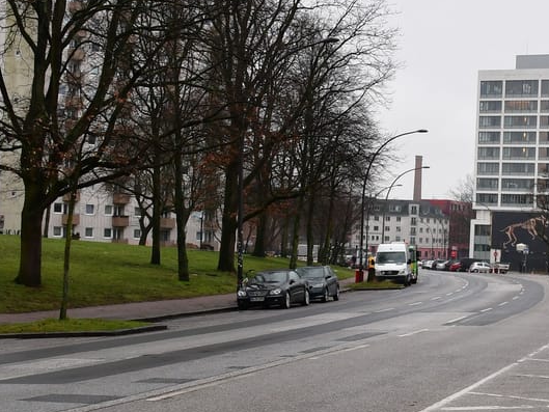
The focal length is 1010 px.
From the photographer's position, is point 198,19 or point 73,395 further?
point 198,19

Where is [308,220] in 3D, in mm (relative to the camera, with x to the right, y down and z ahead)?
(2154, 905, 62590)

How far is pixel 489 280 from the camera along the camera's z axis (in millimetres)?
66242

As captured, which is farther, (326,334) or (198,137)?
(198,137)

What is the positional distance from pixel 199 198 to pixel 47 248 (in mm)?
8463

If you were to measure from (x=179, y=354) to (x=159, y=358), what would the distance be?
795 mm

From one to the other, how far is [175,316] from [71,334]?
7305 mm

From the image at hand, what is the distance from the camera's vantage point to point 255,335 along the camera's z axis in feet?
75.2

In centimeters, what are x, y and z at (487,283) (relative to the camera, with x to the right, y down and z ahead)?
(1269, 466, 5920)

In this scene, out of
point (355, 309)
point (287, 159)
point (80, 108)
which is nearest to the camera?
point (355, 309)

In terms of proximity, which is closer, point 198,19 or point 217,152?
point 198,19

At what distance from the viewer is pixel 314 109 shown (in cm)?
5053

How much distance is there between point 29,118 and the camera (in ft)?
99.1

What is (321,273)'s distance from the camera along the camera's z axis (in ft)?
135

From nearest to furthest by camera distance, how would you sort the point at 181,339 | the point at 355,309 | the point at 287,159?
the point at 181,339
the point at 355,309
the point at 287,159

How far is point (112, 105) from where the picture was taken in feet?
101

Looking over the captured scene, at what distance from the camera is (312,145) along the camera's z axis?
5424 centimetres

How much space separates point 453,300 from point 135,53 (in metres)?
15.7

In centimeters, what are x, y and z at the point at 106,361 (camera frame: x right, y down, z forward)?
(-273, 257, 1712)

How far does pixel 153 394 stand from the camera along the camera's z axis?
12.4 metres

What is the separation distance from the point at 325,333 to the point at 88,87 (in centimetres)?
2165

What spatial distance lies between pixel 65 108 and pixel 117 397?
27888 mm

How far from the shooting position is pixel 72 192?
27975 millimetres
